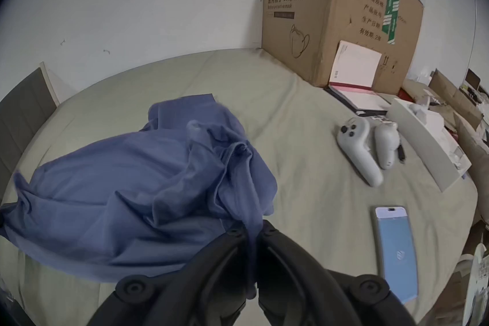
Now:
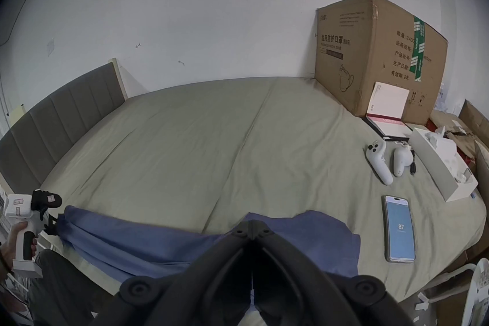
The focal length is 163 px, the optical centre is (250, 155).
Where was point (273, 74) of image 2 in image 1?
[212, 48]
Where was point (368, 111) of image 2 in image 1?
[332, 79]
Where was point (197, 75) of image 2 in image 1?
[125, 62]
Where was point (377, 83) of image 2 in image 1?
[342, 43]
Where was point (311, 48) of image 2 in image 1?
[256, 15]
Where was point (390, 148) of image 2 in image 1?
[368, 127]
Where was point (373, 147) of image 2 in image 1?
[348, 129]
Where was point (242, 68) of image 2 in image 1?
[175, 46]
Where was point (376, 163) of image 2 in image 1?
[355, 154]
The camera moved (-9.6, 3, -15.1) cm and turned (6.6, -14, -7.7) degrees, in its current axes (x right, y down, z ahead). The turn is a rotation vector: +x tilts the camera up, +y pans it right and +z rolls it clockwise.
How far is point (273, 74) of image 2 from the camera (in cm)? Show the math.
Match in image 1: (212, 48)
Lens distortion: too large to triangulate
Estimated depth ≈ 102.7 cm
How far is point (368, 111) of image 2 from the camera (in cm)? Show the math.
Match in image 1: (332, 79)
Lens distortion: too large to triangulate
Estimated depth ≈ 53.0 cm
